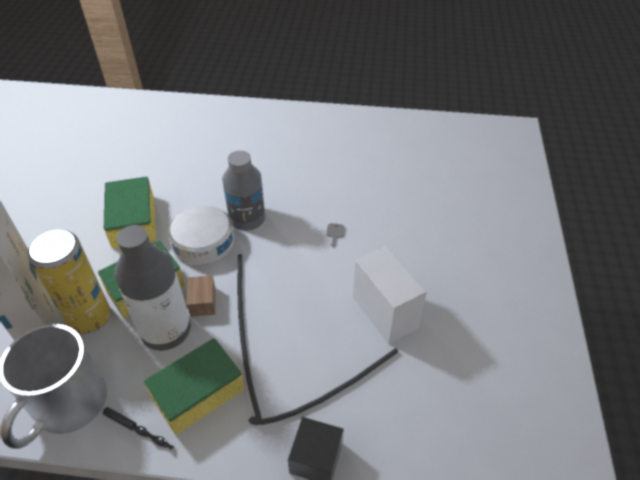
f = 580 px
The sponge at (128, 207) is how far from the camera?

roughly 78.2 cm

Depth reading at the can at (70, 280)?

roughly 62.1 cm

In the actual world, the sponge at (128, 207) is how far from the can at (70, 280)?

roughly 18.4 cm

